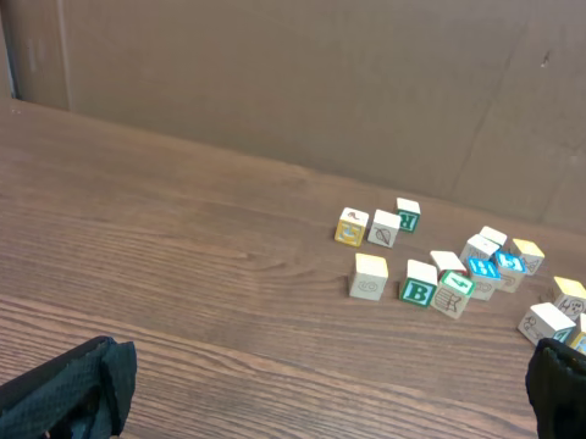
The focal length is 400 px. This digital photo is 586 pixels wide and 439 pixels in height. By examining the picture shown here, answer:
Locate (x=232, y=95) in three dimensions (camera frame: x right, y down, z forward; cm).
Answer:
(-9.3, -19.3, 62.6)

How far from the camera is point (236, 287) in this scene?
1.194ft

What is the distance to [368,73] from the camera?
0.561 metres

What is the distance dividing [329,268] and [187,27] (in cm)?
42.9

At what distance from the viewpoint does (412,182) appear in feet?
2.040

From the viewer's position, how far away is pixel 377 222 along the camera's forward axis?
45.2 cm

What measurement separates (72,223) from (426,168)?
47.9 centimetres

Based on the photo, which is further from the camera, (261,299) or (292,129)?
(292,129)

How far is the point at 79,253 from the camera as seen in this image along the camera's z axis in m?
0.368

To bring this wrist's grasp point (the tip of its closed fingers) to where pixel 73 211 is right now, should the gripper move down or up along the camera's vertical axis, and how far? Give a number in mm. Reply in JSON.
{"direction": "up", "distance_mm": 42}

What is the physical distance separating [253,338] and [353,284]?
0.110 m

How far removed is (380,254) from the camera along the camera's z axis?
1.476 ft

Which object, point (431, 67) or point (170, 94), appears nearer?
point (431, 67)

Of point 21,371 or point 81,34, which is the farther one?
point 81,34

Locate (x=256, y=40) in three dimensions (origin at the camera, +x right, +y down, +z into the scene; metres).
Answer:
(-0.051, -0.259, 0.578)

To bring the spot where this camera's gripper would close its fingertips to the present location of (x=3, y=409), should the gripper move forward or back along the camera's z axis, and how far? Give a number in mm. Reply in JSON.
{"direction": "back", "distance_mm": 33}

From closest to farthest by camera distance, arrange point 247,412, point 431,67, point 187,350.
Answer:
point 247,412
point 187,350
point 431,67

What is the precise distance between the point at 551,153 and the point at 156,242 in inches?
21.54

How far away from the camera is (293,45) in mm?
568

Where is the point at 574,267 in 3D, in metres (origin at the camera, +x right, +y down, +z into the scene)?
(0.374, 0.064, 0.501)

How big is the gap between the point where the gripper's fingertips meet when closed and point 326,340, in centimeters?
24.1

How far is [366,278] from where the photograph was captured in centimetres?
36.6

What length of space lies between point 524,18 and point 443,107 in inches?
5.64

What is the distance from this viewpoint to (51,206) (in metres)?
0.423

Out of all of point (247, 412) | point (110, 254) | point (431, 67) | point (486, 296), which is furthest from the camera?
point (431, 67)

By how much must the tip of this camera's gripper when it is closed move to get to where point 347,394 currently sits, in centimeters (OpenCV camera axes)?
(3.5, 9.3, 18.9)

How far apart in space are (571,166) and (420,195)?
0.728ft
